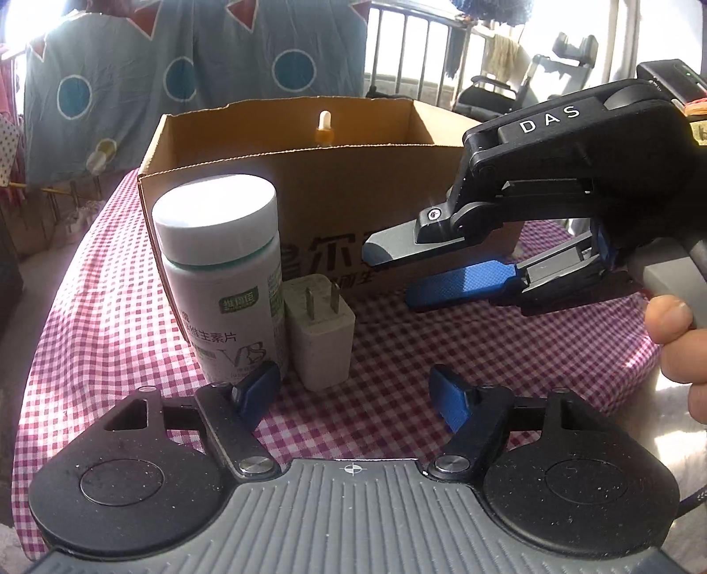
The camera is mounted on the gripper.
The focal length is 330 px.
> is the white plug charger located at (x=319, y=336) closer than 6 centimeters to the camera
No
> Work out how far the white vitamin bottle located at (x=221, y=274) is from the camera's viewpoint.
10.9 centimeters
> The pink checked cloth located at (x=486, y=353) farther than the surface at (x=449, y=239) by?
8.2 centimeters
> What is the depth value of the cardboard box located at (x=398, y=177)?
18.0 centimeters
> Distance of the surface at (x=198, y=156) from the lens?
29.1 centimeters
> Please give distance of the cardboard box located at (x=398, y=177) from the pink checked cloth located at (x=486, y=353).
12.2 centimeters
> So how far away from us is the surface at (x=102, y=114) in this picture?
96.7 centimeters
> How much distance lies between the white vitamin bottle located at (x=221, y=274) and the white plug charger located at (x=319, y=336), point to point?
5.5 centimeters
